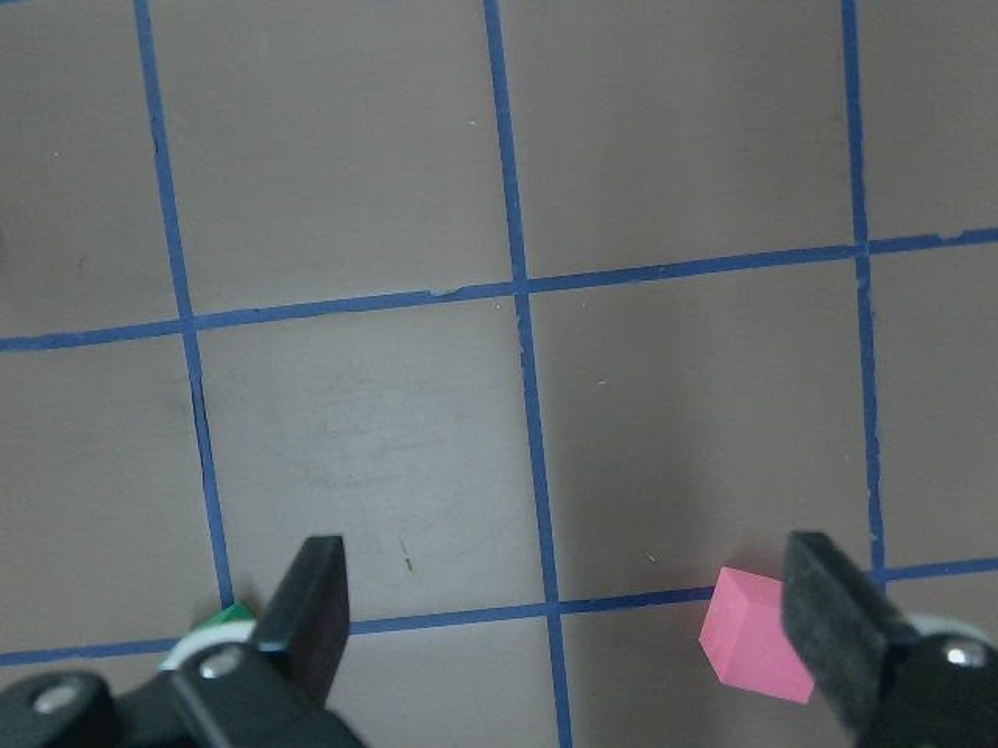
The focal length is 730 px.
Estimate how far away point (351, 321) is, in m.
0.515
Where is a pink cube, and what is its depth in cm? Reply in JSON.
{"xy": [746, 645], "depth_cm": 47.1}
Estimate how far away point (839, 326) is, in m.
0.511
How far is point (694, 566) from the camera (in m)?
0.530
